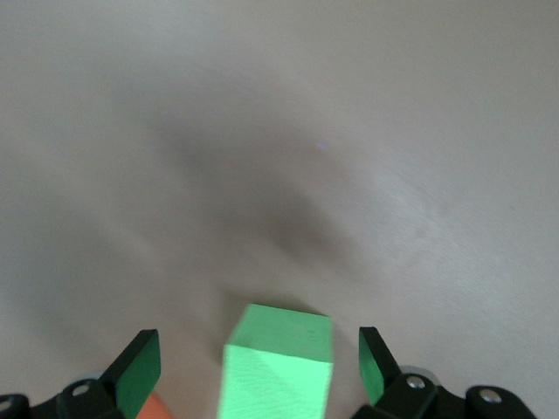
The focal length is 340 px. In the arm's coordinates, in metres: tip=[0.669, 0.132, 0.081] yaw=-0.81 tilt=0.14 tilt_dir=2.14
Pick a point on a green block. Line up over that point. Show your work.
Green block: at (278, 357)
Going straight down, the gripper lands at: (281, 281)
Offset right in the picture ≈ 0.004 m
Offset up in the picture ≈ -0.029 m
Picture right, in the arm's axes = (cos(yaw), sin(yaw)) = (cos(-0.81), sin(-0.81)) = (0.689, -0.724)
Picture up, in the arm's axes = (-sin(yaw), cos(yaw)) = (0.724, 0.689)
Move = offset right × picture right + offset up × picture up = 0.004 × (0.689, -0.724) + (-0.029) × (0.724, 0.689) = (-0.018, -0.023) m
Goal = tip + move = (0.669, 0.132) + (-0.018, -0.023) = (0.651, 0.109) m
Distance to move = √((-0.018)² + (-0.023)²) = 0.029 m
Lined up before the move (within 0.02 m)? 0.029 ≥ 0.02, so no
